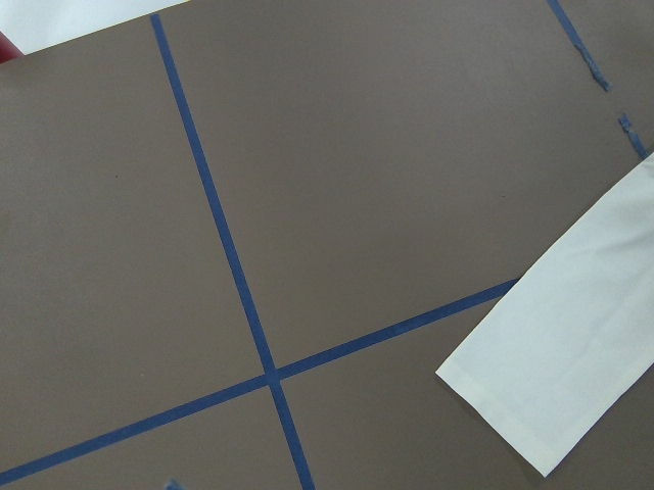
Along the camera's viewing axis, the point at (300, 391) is 0.412 m out.
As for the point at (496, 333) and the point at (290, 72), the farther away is the point at (290, 72).
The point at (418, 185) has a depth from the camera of 0.453 m.
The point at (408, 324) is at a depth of 0.423 m.
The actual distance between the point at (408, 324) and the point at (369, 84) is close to 0.242 m.
